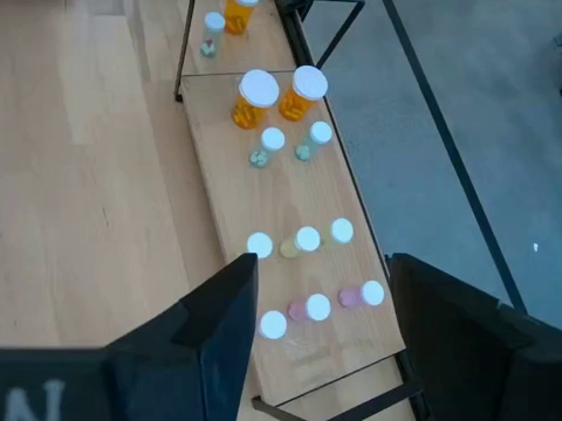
Question: To reach the white cap located at [259, 88], how far do I go left or right, up or down, forward or back (millimetres)? Tell me briefly.
Answer: 36mm left, 30mm up and 355mm forward from the fingertips.

Question: How far the fingers are from the pink bottle located at [367, 294] (millimetres)? Answer in a sentence.
Answer: The pink bottle located at [367, 294] is 316mm away.

